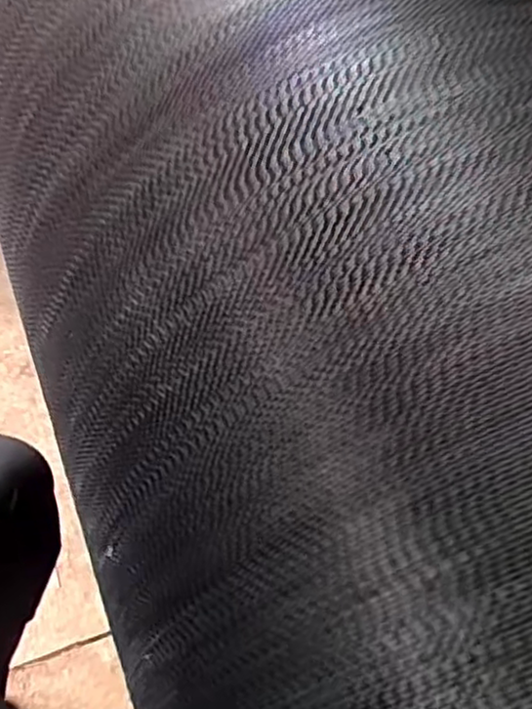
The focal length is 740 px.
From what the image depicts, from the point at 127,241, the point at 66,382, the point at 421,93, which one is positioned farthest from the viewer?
the point at 66,382

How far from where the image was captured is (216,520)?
0.433 metres

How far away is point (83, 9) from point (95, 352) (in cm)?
30.6

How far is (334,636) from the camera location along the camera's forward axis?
0.376 m

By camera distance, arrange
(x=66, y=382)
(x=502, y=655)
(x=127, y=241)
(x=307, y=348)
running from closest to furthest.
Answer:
1. (x=502, y=655)
2. (x=307, y=348)
3. (x=127, y=241)
4. (x=66, y=382)

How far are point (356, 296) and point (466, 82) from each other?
0.538 feet

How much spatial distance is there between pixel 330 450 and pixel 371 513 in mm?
40

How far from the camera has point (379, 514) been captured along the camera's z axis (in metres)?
0.382

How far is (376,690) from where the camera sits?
0.358 meters

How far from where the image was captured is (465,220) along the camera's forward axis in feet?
1.414

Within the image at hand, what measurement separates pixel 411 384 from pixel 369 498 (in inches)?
2.51

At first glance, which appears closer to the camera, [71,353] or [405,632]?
[405,632]

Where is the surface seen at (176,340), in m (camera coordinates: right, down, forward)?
(-0.059, -0.009, 0.484)

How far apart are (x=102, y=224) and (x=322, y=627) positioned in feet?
1.082

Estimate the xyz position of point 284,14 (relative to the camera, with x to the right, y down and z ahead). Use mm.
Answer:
(12, -238, 528)

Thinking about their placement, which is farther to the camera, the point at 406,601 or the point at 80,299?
the point at 80,299

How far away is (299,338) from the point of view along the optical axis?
433 millimetres

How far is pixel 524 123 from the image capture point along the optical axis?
1.519 ft

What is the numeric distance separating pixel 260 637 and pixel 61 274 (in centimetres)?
33.2

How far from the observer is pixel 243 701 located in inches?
16.07

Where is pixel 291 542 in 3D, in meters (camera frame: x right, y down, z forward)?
(0.013, 0.101, 0.400)

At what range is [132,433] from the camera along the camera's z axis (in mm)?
504
